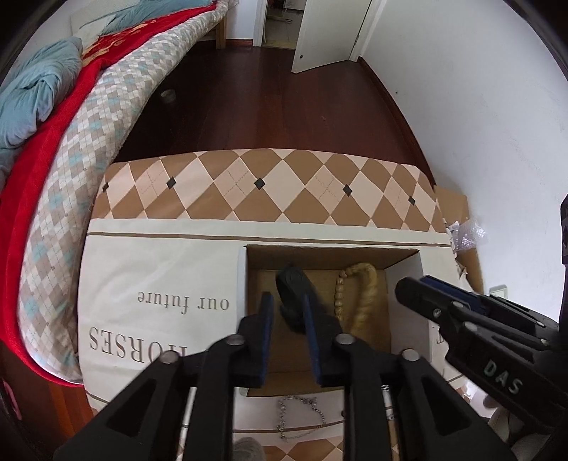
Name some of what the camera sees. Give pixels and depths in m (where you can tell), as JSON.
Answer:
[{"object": "open cardboard box", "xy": [408, 316], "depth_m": 0.200}, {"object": "silver chains", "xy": [300, 417]}, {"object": "black smartwatch", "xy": [296, 301]}]

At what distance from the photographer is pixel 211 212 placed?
250mm

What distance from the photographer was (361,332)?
224 millimetres

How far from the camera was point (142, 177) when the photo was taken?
0.250 metres

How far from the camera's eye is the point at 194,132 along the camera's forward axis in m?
0.850

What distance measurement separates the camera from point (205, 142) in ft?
2.747

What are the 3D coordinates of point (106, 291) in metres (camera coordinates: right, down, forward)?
(-0.219, 0.062, 0.194)

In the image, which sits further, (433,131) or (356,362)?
(433,131)

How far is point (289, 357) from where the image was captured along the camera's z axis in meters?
0.207

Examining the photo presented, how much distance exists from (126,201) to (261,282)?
0.216m

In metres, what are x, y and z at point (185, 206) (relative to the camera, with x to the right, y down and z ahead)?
(-0.124, -0.042, 0.247)

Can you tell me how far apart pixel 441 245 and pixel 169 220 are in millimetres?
400

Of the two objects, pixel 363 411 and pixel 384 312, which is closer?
pixel 363 411

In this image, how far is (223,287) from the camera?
22.3 centimetres

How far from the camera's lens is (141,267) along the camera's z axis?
21.4cm

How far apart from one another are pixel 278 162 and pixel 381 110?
4.290 feet

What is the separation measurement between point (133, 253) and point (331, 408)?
0.970 ft

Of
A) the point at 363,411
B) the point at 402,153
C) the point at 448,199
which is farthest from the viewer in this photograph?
the point at 402,153
